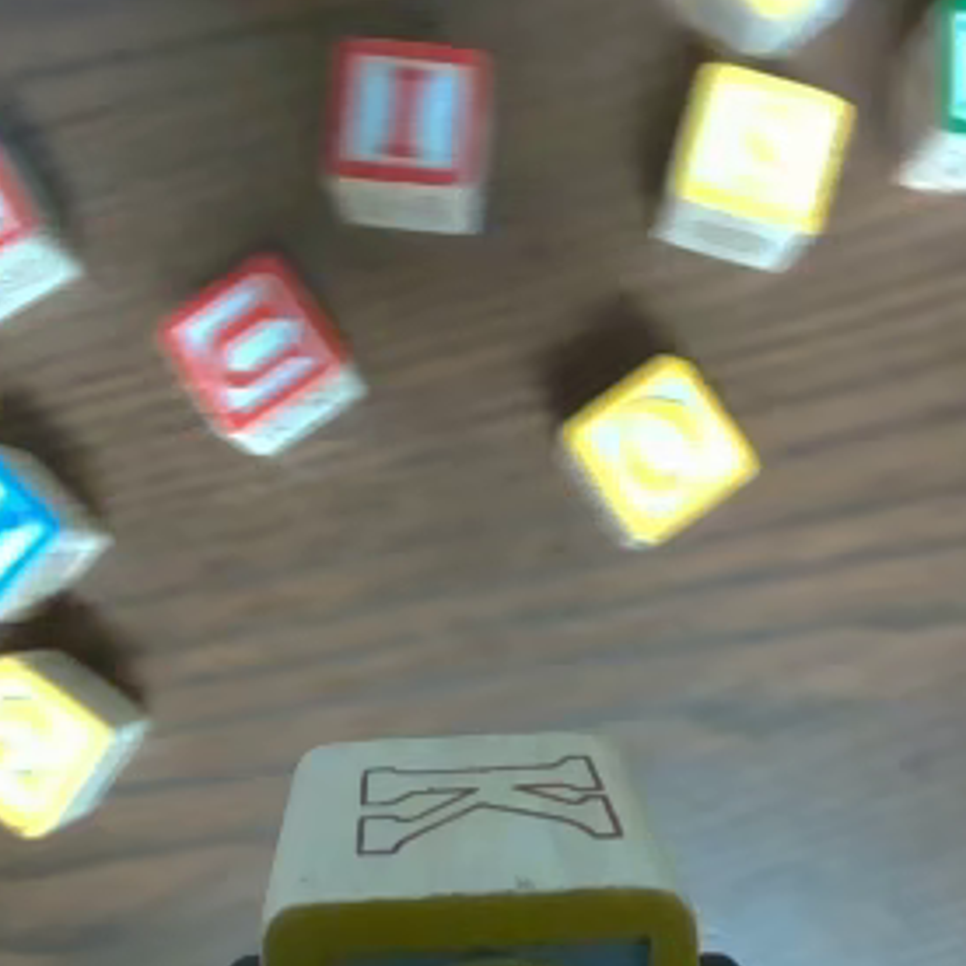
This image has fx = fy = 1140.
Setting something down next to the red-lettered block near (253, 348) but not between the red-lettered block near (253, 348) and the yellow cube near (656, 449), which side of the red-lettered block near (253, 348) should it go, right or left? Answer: left
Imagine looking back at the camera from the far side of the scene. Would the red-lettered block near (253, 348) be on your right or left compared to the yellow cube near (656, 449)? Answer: right
